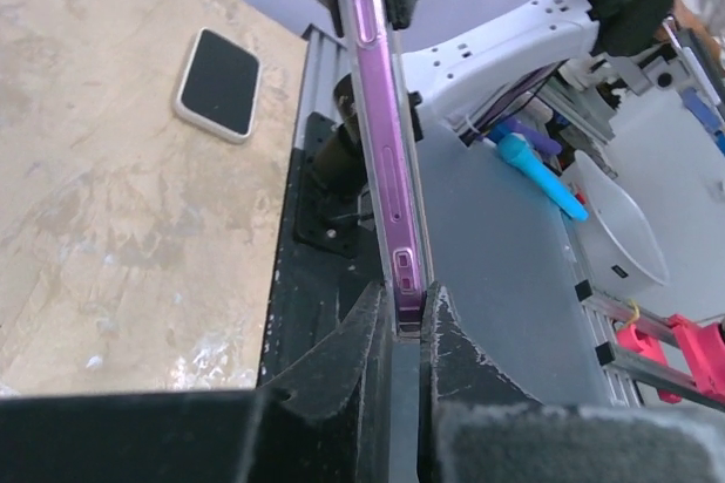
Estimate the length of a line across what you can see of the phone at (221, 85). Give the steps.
Physical size ≈ 7.6 cm
Edges: (183, 73), (256, 97)
Size in pixels = sqrt((256 - 183)^2 + (97 - 73)^2) = 77 px
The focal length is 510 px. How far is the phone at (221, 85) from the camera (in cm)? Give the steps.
Depth = focal length * physical size / size in pixels = 510 * 7.6 / 77 = 50.3 cm
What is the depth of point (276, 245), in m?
0.471
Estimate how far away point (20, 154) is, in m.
0.358
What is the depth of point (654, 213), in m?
2.738
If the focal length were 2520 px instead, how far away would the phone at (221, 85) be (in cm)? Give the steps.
Depth = focal length * physical size / size in pixels = 2520 * 7.6 / 77 = 248.7 cm
